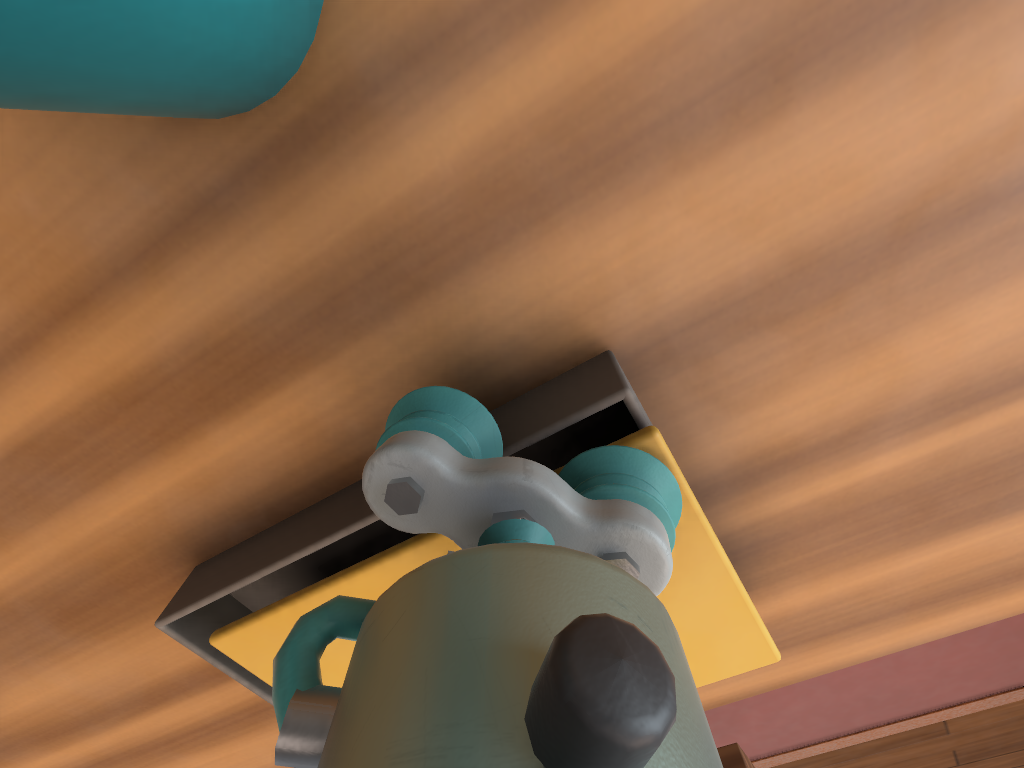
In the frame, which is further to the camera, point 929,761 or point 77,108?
point 929,761

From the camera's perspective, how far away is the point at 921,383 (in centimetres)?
14.9

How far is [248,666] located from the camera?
16.0 centimetres

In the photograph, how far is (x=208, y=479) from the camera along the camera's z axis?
0.166 meters

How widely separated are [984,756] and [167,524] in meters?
2.848

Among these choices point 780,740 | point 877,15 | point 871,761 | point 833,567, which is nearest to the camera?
point 877,15

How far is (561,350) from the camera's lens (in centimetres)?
14.3

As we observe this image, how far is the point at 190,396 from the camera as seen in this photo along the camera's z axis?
15.0cm

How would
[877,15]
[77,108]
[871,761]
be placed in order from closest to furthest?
[77,108] < [877,15] < [871,761]

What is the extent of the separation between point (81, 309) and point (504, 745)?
164 mm

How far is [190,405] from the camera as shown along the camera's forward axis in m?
0.152

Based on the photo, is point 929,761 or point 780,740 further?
point 929,761

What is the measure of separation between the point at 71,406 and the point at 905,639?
0.339 m

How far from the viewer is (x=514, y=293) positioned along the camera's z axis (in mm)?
135

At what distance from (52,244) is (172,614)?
121mm

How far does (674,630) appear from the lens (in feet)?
0.224

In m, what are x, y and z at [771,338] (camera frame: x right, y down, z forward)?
(0.078, -0.014, 0.142)

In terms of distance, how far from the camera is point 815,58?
4.29 inches

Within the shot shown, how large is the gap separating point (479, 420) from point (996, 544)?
0.695 feet

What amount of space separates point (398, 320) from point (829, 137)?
0.399ft

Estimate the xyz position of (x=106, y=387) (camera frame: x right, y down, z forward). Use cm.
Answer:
(-12.8, 0.1, 14.8)

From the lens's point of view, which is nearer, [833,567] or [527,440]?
[527,440]

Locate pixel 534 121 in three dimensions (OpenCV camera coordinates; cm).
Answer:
(0.5, -6.4, 11.5)
